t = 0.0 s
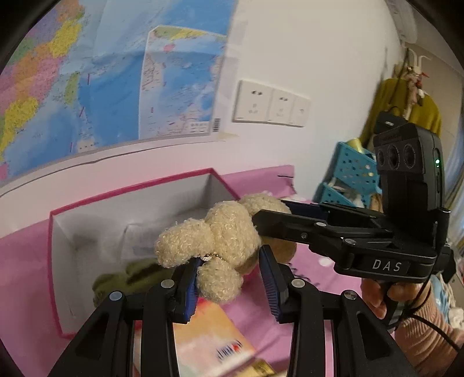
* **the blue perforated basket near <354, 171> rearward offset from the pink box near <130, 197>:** 15.5 inches
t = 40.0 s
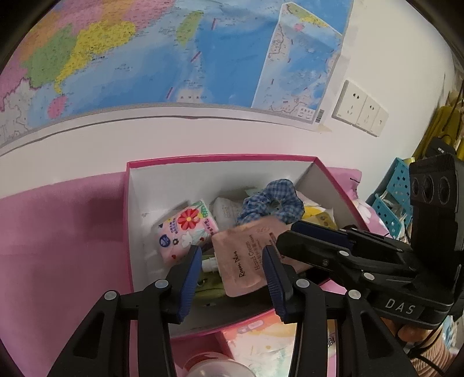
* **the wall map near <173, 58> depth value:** 5.8 inches
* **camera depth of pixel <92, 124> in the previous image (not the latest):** 7.1 inches
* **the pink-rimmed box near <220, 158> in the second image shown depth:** 8.4 inches
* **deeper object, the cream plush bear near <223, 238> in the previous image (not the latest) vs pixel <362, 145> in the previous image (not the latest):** pixel <362, 145> in the previous image (not the latest)
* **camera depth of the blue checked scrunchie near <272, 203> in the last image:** 8.6 inches
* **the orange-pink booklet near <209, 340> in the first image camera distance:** 5.8 inches
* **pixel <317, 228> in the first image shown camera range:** 4.1 inches
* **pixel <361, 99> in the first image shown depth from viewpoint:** 22.0 inches
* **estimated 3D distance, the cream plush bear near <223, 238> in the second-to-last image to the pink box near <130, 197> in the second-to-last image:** 7.9 inches
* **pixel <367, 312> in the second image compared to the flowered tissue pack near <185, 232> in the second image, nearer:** pixel <367, 312> in the second image
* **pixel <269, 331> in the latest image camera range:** 5.1 inches
